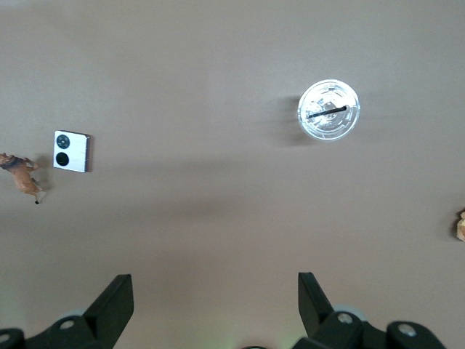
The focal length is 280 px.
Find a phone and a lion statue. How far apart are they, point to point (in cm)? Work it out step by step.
Phone: at (71, 152), depth ~ 63.0 cm
Lion statue: at (22, 175), depth ~ 61.2 cm
Offset across the image ~ 11.2 cm
Depth offset = 63.0 - 61.2 = 1.8 cm
Total distance = sqrt(offset across the image**2 + depth offset**2) = sqrt(11.2**2 + 1.8**2) = 11.3 cm
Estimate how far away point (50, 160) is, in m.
0.653
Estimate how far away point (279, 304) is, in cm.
67.6
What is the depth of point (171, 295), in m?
0.694
